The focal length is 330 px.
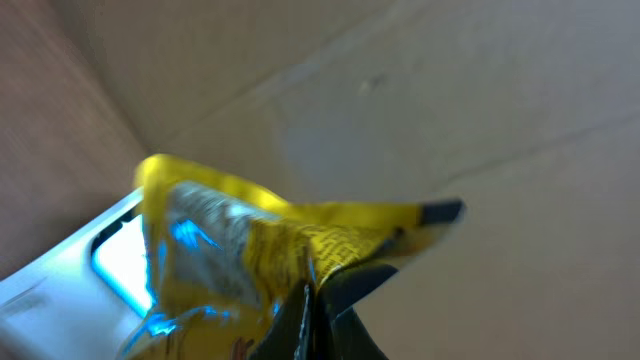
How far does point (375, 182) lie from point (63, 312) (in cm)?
23.4

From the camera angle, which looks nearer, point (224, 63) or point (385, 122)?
point (385, 122)

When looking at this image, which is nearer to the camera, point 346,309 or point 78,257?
point 346,309

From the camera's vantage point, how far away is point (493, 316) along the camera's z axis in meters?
0.29

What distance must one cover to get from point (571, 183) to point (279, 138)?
0.761 ft

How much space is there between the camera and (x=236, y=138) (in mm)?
305

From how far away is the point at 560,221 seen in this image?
24.8 centimetres

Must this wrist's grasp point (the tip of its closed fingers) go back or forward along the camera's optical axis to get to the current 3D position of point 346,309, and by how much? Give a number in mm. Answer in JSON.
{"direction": "back", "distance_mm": 22}

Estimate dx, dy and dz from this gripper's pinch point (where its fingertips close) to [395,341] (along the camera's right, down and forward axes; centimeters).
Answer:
(8.1, 13.3, 23.7)

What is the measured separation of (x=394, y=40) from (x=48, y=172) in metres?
0.28

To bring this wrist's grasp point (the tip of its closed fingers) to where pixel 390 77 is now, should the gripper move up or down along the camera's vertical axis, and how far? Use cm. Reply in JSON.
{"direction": "up", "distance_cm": 11.2}

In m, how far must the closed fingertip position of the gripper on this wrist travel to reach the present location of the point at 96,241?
0.16

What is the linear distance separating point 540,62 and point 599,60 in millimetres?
34

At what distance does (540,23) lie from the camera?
0.21 m

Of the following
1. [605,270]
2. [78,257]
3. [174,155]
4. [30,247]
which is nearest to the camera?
[78,257]

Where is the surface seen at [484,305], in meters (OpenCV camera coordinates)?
(0.151, 0.114, 0.289)

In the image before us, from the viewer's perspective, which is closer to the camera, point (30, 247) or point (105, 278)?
point (105, 278)

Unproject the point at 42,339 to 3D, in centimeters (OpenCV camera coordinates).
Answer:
(-17.0, 10.0, 19.9)

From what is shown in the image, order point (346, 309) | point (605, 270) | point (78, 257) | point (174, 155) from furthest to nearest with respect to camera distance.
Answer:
point (174, 155) > point (605, 270) > point (78, 257) > point (346, 309)

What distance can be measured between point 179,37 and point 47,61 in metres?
0.11

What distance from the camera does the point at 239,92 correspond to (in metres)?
0.29

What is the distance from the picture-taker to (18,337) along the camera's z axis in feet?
0.63

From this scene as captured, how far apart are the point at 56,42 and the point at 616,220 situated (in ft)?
1.58

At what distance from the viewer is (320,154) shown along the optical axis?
286 mm

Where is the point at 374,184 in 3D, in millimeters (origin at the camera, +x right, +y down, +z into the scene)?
(50, 5, 280)

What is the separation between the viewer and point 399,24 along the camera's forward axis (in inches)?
9.20

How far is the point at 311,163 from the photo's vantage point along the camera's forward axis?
29.1 centimetres
